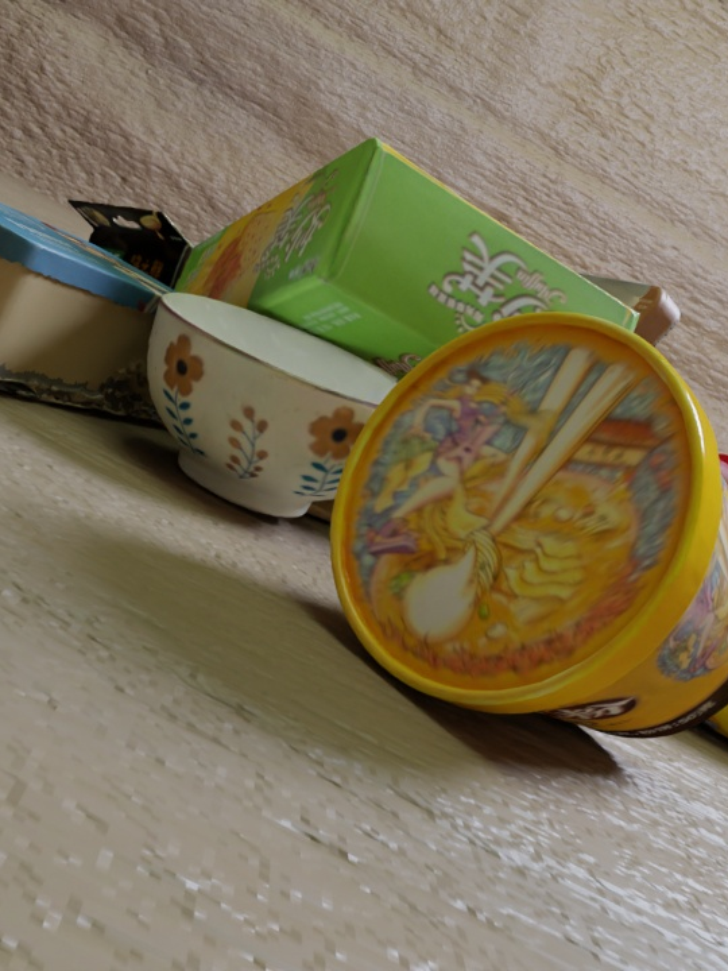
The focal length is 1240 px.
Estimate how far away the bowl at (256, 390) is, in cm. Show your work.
Endpoints: (157, 302), (381, 402)
Real size ≈ 9.7 cm
Size in pixels = √((381 − 157)² + (402 − 302)²) = 245 px
Depth = focal length × real size ÷ size in pixels = 1240 × 9.7 ÷ 245 = 49.1 cm
